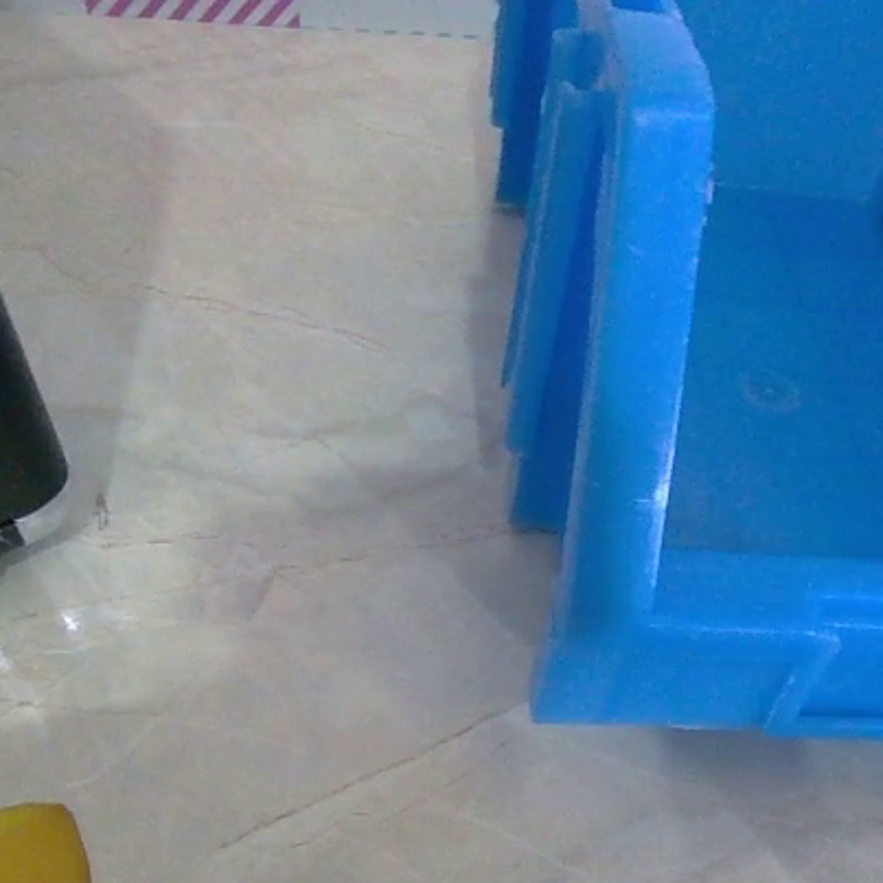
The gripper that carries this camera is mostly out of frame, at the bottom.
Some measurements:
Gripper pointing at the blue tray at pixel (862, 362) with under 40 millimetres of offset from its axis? no
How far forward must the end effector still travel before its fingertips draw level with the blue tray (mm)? 179 millimetres
